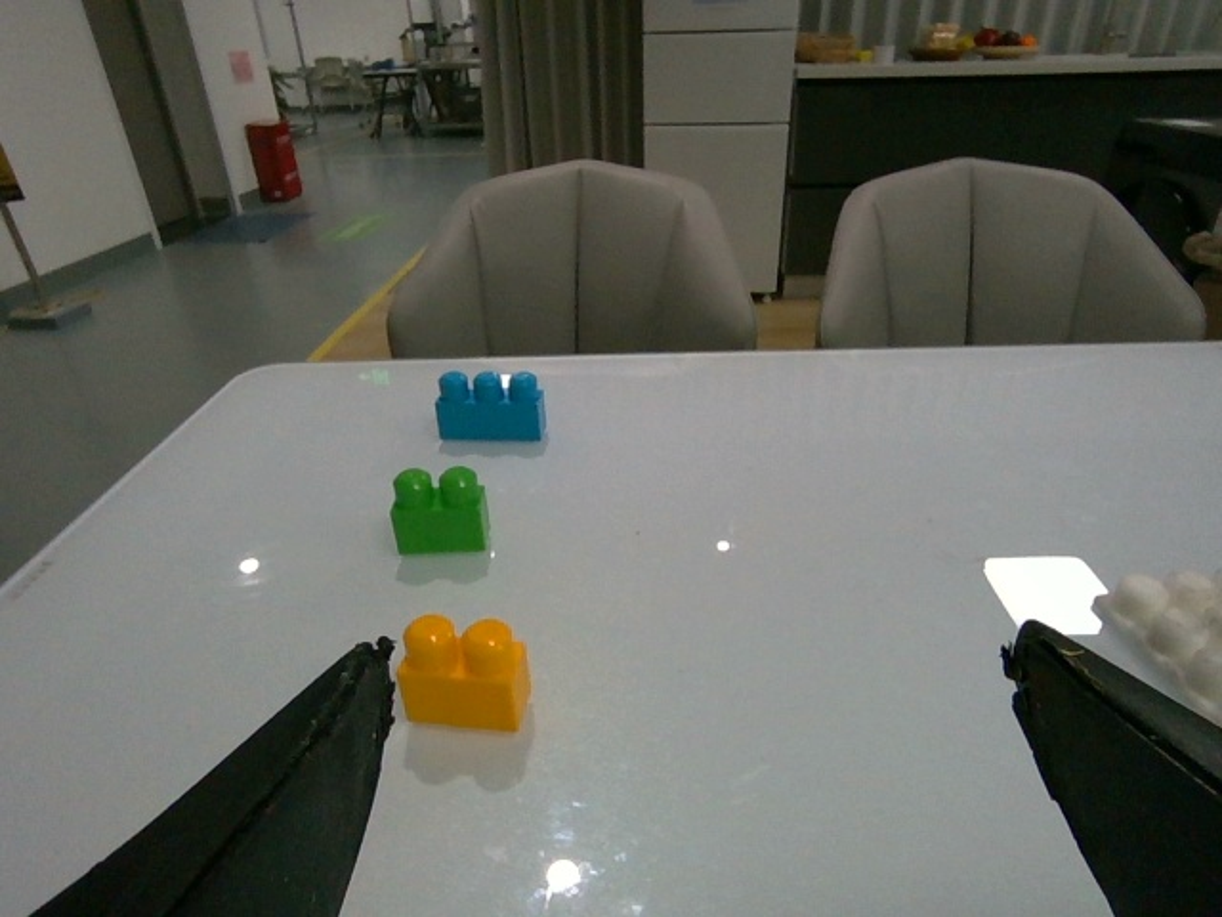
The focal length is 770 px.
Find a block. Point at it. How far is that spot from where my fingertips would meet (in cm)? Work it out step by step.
Where the fingertips would meet: pixel (677, 630), depth ≈ 10.2 cm
Block: pixel (468, 682), depth ≈ 39.1 cm
Forward = object depth - fingertip depth = 39.1 - 10.2 = 28.9 cm
Right of the fingertips ≈ -8.2 cm
Down from the fingertips ≈ 8.8 cm
Straight-line distance = sqrt(forward^2 + right^2 + down^2) = sqrt(28.9^2 + (-8.2)^2 + 8.8^2) = 31.3 cm
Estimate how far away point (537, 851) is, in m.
0.355
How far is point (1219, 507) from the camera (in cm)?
57.9
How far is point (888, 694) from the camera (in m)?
0.430
